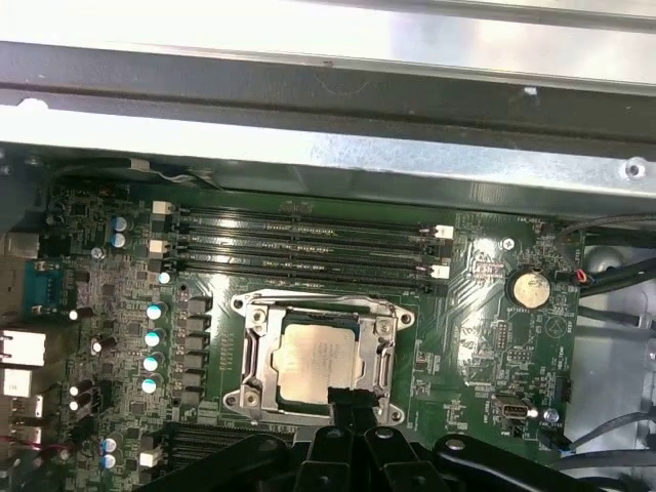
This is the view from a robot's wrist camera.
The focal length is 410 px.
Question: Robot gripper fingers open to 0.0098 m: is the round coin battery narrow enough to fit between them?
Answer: No

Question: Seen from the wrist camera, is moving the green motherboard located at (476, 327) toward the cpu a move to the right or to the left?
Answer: left

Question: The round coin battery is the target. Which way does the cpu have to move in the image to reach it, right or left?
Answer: right

